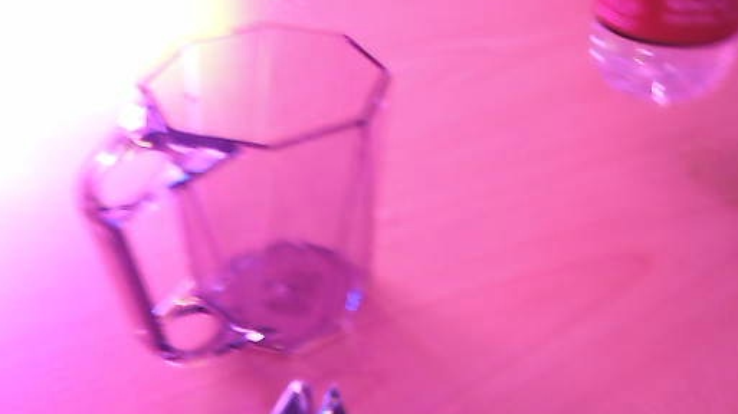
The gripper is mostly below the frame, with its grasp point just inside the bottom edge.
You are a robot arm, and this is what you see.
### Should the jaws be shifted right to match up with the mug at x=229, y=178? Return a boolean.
False

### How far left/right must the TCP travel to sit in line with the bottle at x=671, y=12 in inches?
5.4 to the right

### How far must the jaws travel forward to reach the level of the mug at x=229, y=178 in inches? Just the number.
3.8

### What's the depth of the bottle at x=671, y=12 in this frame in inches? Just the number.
11.6

